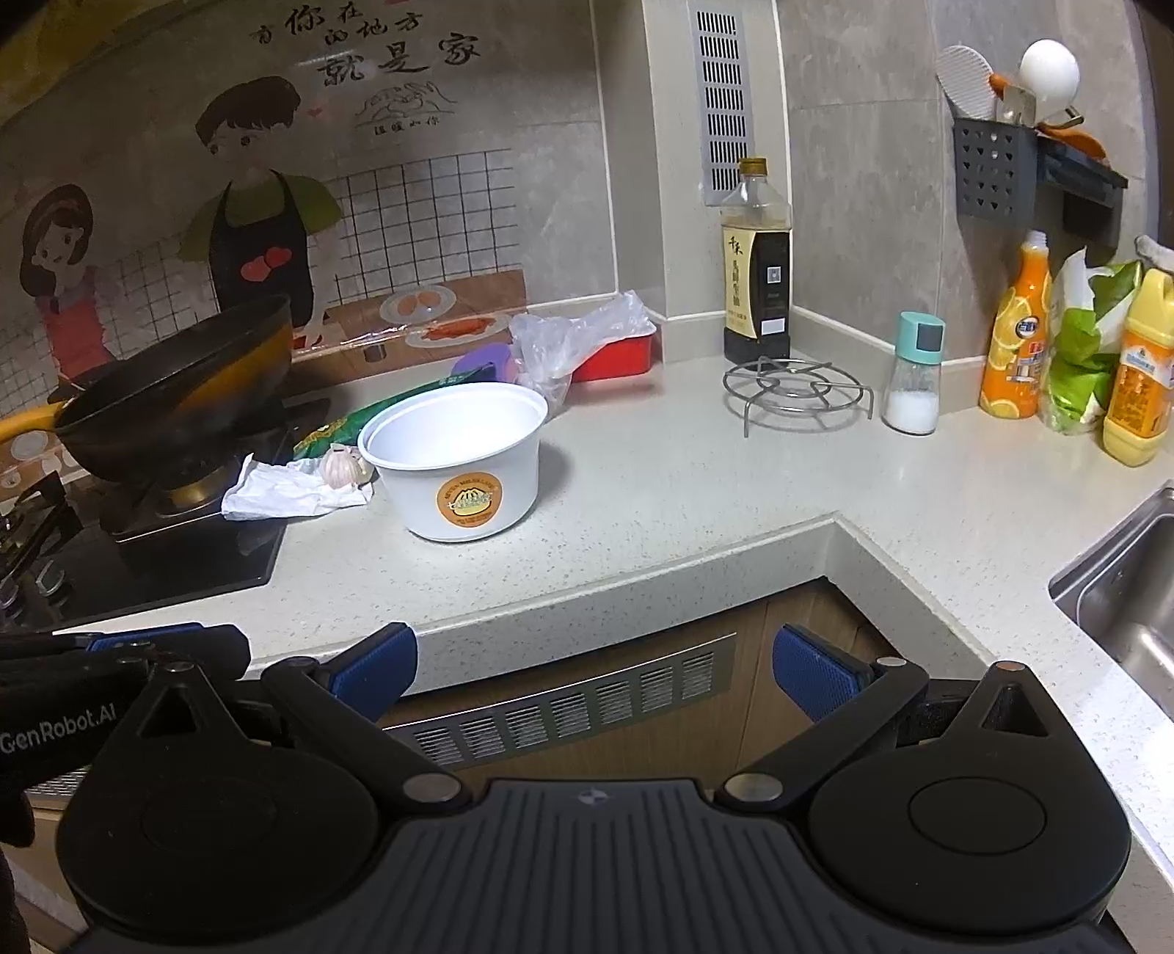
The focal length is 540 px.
1. Toward the white tissue located at [266, 492]: must the sauce bottle located at [756, 216] shift left or right in the frame?
left
2. Looking at the picture, would you say the sauce bottle located at [756, 216] is left or right of the white paper bowl located at [462, 432]?
right
3. Moving the white tissue located at [266, 492] toward the red box located at [621, 359]: is that a move to the left or to the right in this view?
right
4. Assess: is the white paper bowl located at [462, 432] too wide for a finger spread of 8.9 inches? Answer yes or no.
no
5. Moving the red box located at [621, 359] so it sits at the white tissue located at [266, 492]: farther from the camera, or closer to the camera?
closer
6. To bring the white paper bowl located at [462, 432] over to the sauce bottle located at [756, 216], does the robot need to move it down or up in the image?
up
7. Which way, up or down in the image, would the sauce bottle located at [756, 216] have to slide to end up at the white tissue located at [266, 492]?
down
